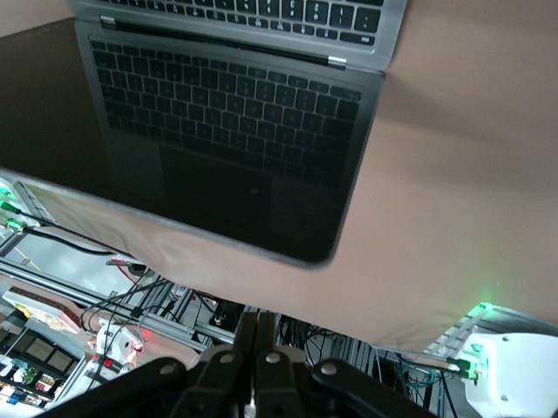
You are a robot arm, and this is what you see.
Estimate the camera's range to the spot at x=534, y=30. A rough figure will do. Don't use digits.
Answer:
Twenty-two centimetres.
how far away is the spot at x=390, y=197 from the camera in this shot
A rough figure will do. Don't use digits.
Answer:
Thirty-seven centimetres.
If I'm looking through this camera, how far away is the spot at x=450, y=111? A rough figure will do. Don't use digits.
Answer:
Twenty-eight centimetres.
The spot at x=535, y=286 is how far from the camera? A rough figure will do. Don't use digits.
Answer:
Forty centimetres.
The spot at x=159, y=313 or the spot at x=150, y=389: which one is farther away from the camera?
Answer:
The spot at x=159, y=313.
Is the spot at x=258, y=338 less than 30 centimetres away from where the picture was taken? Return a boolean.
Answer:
True
